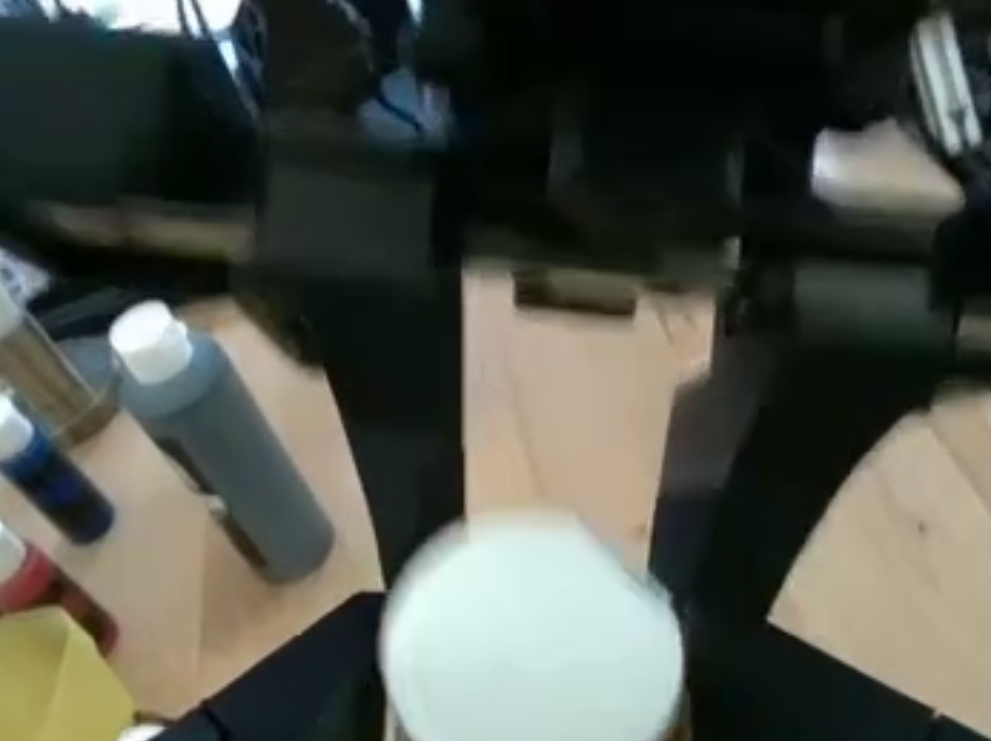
What gripper opening do I need for the bottle at (187, 396) in cm?
4.3 cm

